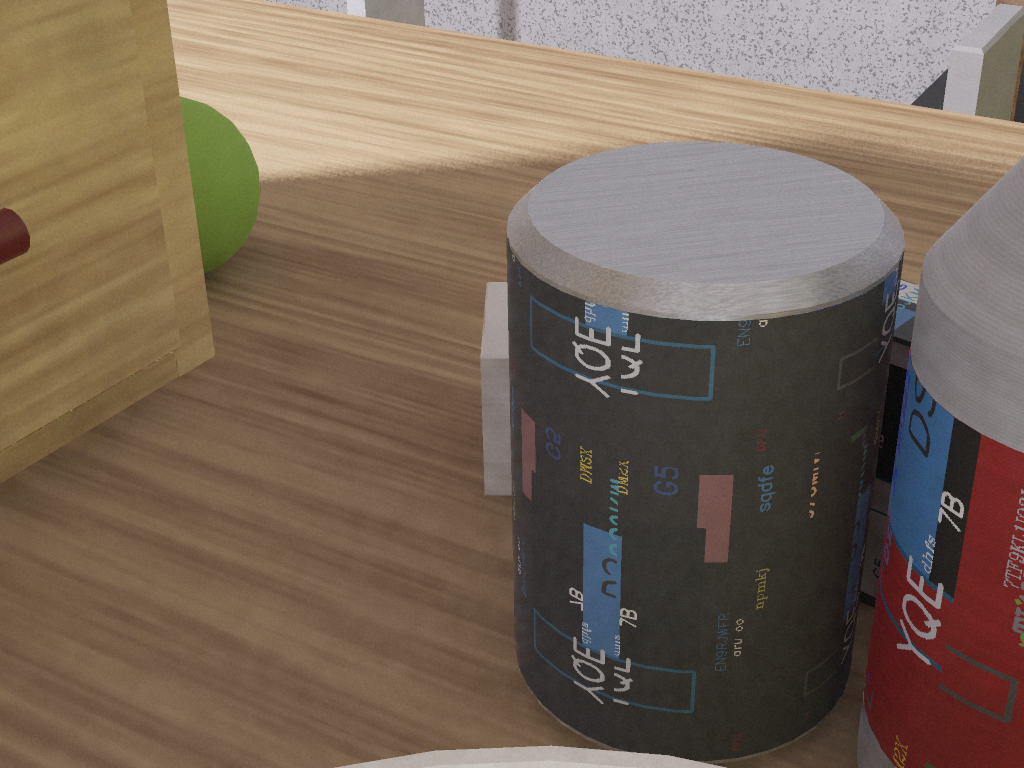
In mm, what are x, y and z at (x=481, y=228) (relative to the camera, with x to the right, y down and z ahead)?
(-11, -57, 534)

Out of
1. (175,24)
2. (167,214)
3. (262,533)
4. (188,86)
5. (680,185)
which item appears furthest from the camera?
(175,24)

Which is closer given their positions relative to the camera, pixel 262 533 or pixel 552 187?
pixel 552 187

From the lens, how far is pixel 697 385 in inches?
9.91

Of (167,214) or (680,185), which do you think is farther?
(167,214)

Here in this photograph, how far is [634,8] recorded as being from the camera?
2.766 meters

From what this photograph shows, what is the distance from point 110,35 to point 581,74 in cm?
34.3

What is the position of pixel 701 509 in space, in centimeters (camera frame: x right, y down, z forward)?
(3.4, 2.3, 26.5)

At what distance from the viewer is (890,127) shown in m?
0.616

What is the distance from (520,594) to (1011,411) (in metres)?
0.117

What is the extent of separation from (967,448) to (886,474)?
0.088 m

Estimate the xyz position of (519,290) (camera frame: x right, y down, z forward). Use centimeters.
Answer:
(0.1, -1.7, 26.9)

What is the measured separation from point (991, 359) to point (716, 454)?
0.169 feet

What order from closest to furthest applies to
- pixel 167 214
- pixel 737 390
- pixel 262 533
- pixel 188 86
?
pixel 737 390 → pixel 262 533 → pixel 167 214 → pixel 188 86

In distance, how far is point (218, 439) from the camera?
413 millimetres

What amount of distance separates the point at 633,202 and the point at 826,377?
0.050 m

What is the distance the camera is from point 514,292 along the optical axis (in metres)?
0.273

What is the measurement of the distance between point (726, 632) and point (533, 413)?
0.182 ft

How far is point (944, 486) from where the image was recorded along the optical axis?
246 millimetres

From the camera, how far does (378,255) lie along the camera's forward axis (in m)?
0.516

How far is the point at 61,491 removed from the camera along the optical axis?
392 mm

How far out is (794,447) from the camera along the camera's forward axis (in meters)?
0.261
